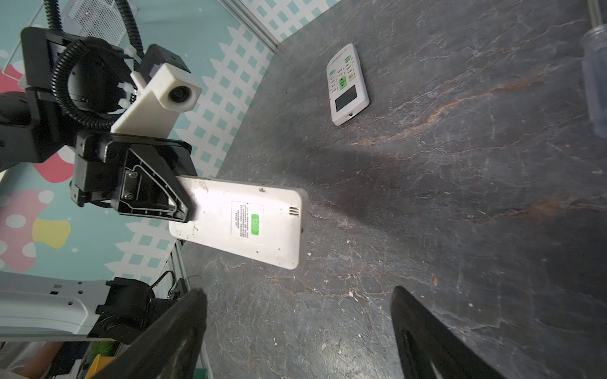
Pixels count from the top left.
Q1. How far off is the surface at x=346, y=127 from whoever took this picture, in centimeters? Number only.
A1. 30.5

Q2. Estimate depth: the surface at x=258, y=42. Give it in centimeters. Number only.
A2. 76.8

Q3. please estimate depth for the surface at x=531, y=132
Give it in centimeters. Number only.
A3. 15.5

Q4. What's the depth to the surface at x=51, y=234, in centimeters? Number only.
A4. 54.9

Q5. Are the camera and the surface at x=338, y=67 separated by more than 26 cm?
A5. yes

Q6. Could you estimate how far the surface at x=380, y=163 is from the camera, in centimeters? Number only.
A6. 24.0

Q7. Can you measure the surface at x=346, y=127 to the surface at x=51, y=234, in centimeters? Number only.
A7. 77.6

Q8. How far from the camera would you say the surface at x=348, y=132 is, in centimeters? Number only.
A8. 29.9

